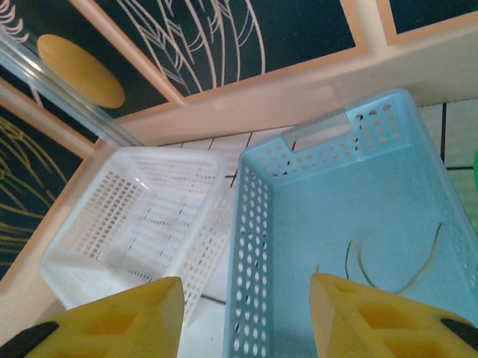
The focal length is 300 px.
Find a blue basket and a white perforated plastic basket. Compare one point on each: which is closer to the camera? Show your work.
Blue basket: pixel (372, 186), depth ≈ 35.3 cm
White perforated plastic basket: pixel (150, 220), depth ≈ 57.5 cm
Compare the depths: 35.3 < 57.5
Closer: blue basket
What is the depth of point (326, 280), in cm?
8.2
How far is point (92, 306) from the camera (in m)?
0.072
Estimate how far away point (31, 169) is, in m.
0.606
